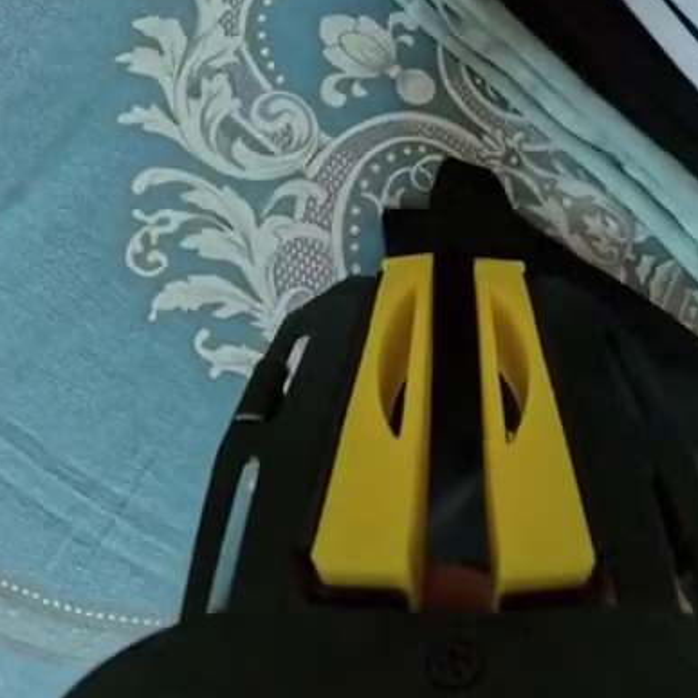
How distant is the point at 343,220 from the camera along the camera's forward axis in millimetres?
237

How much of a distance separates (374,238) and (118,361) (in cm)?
13.3

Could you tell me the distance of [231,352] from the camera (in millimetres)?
232

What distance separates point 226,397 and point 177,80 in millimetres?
152

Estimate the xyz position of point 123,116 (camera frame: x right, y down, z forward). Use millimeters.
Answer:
(-112, -105, 216)

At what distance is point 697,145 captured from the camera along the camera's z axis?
0.192 m

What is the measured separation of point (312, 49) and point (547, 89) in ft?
0.409

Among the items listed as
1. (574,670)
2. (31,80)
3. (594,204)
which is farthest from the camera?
(594,204)

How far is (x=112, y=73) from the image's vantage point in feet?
0.700

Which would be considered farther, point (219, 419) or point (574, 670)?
point (219, 419)

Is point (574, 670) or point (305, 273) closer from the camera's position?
point (574, 670)

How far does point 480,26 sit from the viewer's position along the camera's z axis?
211 mm

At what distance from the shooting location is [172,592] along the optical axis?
0.230m

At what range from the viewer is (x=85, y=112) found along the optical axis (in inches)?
8.38

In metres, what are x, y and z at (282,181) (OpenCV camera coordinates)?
(-0.033, -0.078, 0.232)

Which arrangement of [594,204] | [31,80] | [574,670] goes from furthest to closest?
[594,204], [31,80], [574,670]

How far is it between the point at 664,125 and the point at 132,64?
264 mm

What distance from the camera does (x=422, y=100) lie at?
0.240 meters

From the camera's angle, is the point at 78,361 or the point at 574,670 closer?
the point at 574,670

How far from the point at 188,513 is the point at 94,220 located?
139 mm

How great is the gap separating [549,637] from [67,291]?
23.2cm

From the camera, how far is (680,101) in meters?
0.179

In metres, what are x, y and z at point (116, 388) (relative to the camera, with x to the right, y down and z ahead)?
(-0.107, 0.020, 0.224)
